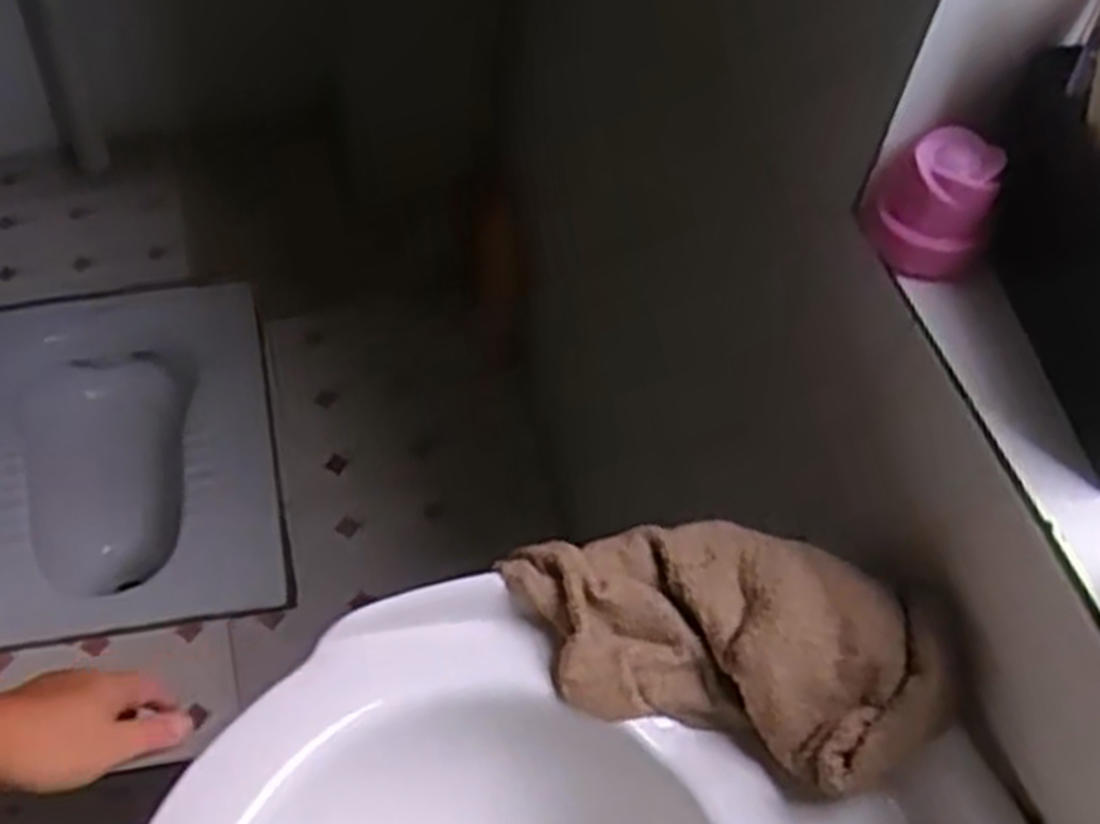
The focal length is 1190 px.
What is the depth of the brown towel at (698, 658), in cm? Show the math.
Opposite edges: (496, 565), (945, 723)
True size ≈ 25.0 cm
Size in pixels = √((945 − 496)² + (723 − 565)²) = 476 px
Depth = focal length × true size / size in pixels = 1190 × 25.0 / 476 = 62.5 cm
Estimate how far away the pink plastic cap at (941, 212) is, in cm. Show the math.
Opposite edges: (971, 130), (894, 273)
True size ≈ 8.2 cm
Size in pixels = √((971 − 894)² + (273 − 130)²) = 162 px
Depth = focal length × true size / size in pixels = 1190 × 8.2 / 162 = 60.2 cm
